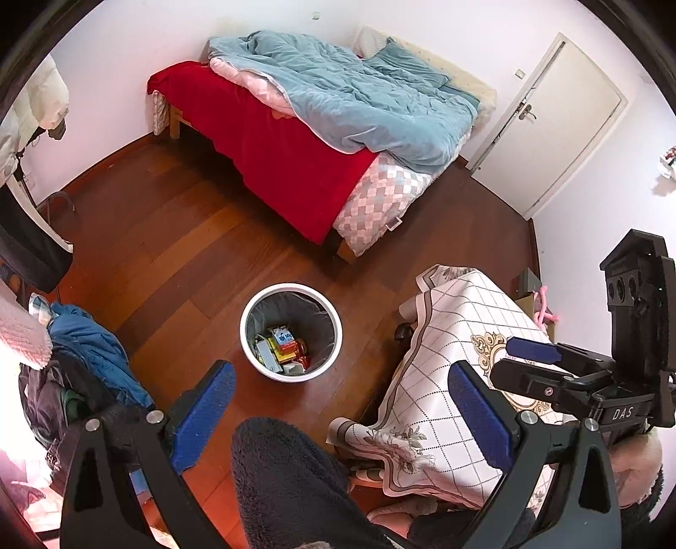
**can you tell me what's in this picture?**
a wide view from a hand-held gripper shows a bed with blue bedding and a red cover, a bin with some packages in it, a checked white cloth draped over something, piles of clothes and a closed white door.

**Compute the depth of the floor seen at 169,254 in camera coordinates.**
It's about 84.0 centimetres away.

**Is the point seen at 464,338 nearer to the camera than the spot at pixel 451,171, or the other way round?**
Looks like the point seen at 464,338.

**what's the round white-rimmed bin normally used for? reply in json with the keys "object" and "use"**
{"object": "round white-rimmed bin", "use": "holding trash"}

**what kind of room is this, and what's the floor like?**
it's a bedroom with a dark reddish-brown wood floor.

